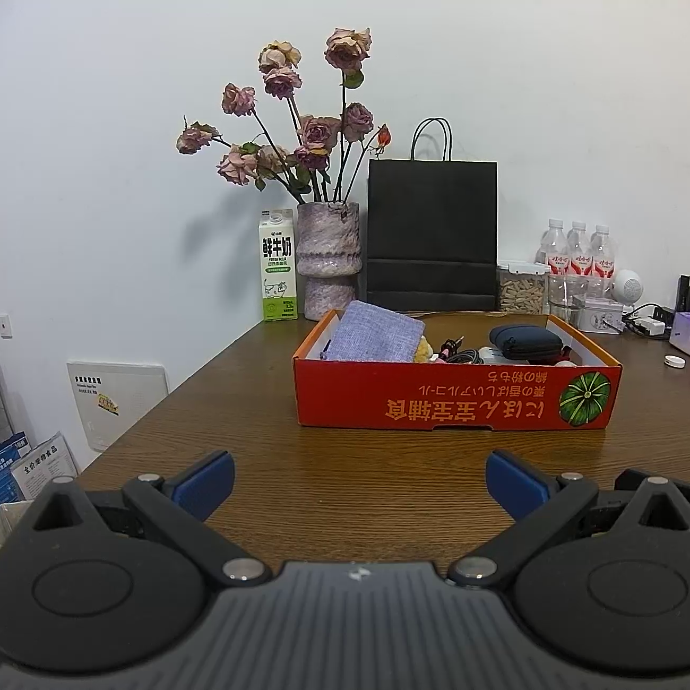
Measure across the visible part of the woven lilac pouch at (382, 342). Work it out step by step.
True span ≈ 9.4 cm
Edges: (336, 328), (414, 353)
Span in pixels = √((414 − 336)² + (353 − 328)²) = 82 px
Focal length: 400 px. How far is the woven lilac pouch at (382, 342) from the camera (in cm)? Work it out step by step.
Distance = focal length × true span / span in pixels = 400 × 9.4 / 82 = 45.9 cm
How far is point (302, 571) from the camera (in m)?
0.058
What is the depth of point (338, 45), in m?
0.459
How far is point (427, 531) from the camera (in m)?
0.251
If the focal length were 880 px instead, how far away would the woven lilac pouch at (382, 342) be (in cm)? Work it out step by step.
Distance = focal length × true span / span in pixels = 880 × 9.4 / 82 = 100.9 cm
